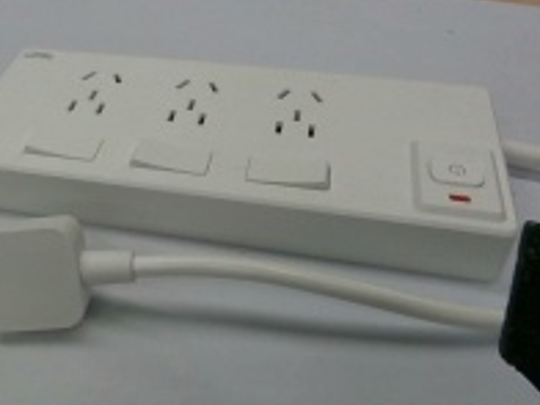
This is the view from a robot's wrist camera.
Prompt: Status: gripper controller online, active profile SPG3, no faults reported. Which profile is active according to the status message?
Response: SPG3

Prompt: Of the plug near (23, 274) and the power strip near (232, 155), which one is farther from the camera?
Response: the power strip

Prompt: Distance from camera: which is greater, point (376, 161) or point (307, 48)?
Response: point (307, 48)

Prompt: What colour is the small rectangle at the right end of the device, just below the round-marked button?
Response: The small rectangle is red.

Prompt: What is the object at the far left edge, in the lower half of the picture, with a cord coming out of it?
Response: A plug

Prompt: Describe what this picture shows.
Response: A white power strip with three outlets and several switches lies on a pale surface, with its thick white cord and plug in front of it and a dark object at the right edge.

